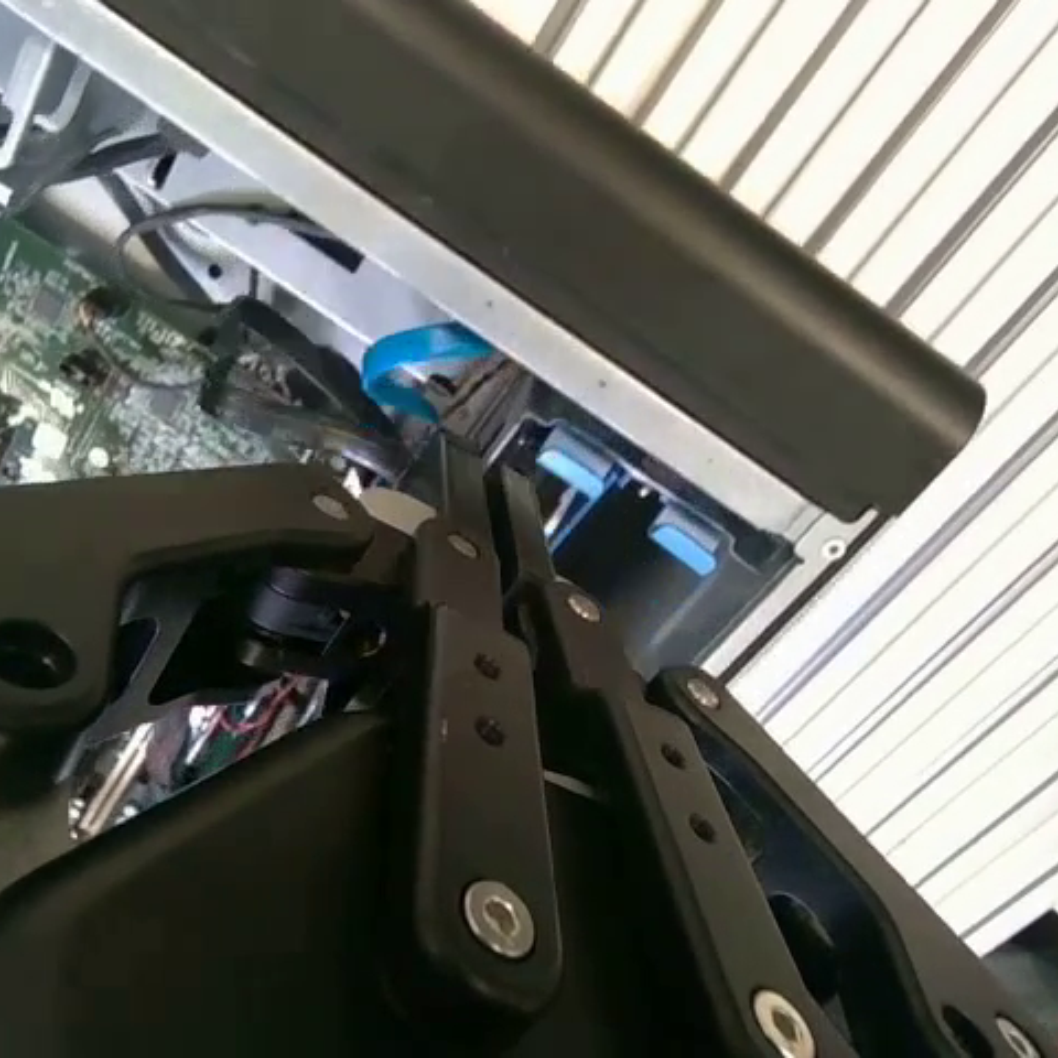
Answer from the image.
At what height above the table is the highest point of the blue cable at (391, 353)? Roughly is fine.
~0.15 m
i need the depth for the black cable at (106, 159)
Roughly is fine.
~0.23 m
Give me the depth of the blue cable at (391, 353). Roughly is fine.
~0.19 m
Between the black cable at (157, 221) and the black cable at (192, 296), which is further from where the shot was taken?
the black cable at (192, 296)
